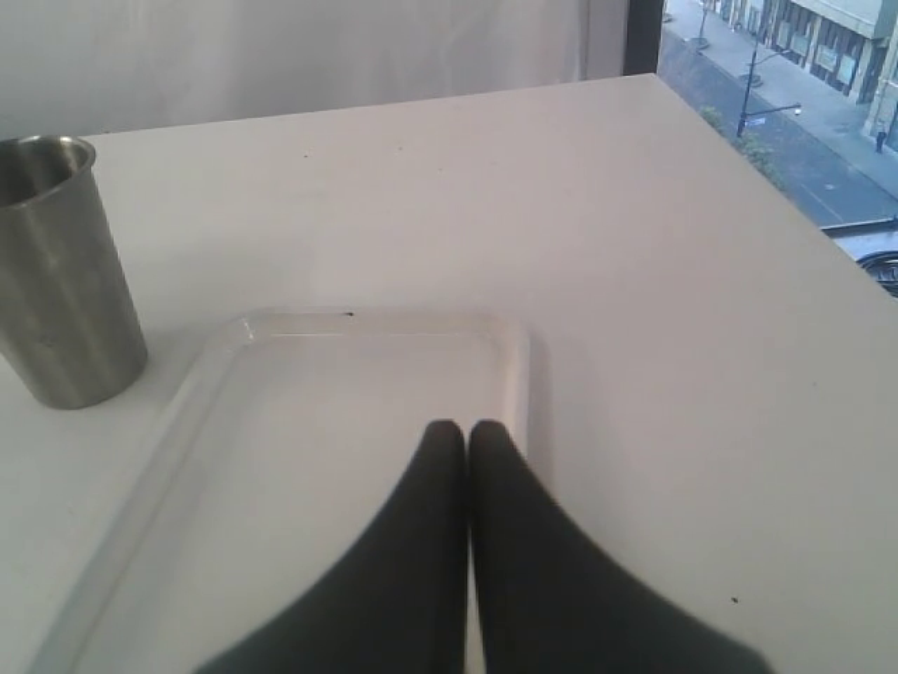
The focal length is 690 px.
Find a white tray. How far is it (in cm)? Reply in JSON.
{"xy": [285, 438], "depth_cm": 35.2}
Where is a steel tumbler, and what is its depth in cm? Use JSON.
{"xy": [73, 343], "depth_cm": 35.6}
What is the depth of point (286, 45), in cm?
74.8
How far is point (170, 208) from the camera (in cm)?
57.6
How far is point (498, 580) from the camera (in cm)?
7.3
